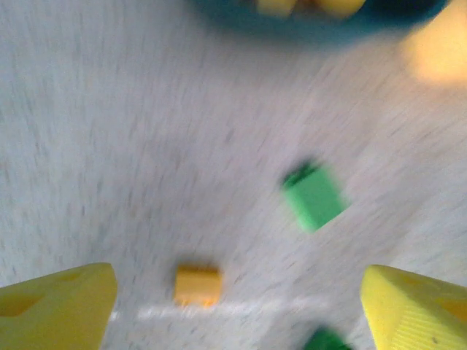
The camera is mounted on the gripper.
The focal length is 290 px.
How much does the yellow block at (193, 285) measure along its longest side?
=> 0.031 meters
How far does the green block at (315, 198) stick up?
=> 0.016 meters
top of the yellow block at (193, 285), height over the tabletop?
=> 0.016 meters
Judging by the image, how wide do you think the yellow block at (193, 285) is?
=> 0.022 meters
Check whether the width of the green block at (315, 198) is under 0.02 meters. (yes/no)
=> No
